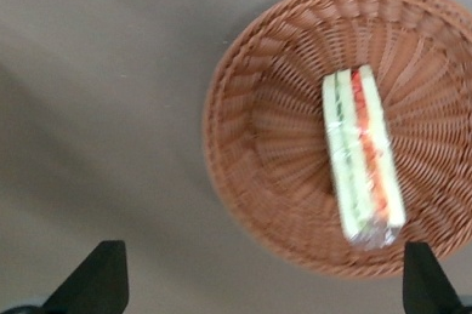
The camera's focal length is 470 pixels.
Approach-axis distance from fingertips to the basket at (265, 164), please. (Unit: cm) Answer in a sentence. Only counting the approach direction, the basket at (265, 164) is forward of the fingertip plane by 32.0 cm.
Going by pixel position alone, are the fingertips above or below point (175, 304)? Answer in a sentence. In the image, the fingertips are above point (175, 304).
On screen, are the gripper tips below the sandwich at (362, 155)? Yes.
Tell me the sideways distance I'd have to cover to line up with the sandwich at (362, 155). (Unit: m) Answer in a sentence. Lining my fingers up with the sandwich at (362, 155) takes a sideways move of 0.063 m right.
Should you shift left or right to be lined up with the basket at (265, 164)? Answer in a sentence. To line up with the basket at (265, 164), the gripper must shift left.
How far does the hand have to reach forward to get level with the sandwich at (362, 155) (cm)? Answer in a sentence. In the pointing direction, the distance still to close between the jaws and the sandwich at (362, 155) is 23.4 cm.
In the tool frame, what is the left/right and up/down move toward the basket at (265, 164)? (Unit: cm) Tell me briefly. It's 2.7 cm left and 7.1 cm down.
